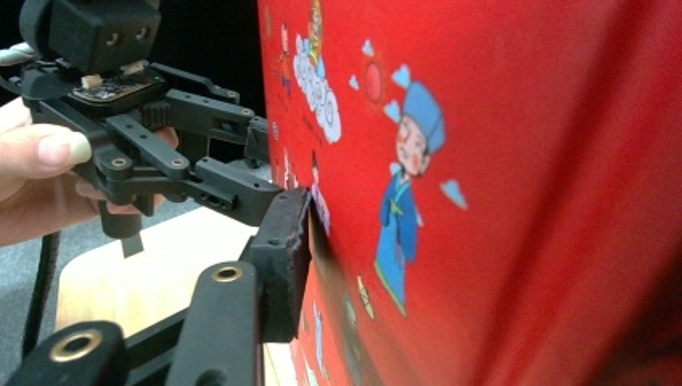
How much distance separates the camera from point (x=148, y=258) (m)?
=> About 0.369 m
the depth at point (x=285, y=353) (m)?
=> About 0.270 m
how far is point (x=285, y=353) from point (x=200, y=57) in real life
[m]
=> About 1.159 m
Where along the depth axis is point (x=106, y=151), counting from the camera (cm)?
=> About 14.8 cm
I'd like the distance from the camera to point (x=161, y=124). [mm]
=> About 195 mm
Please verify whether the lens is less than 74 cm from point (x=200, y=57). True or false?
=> False
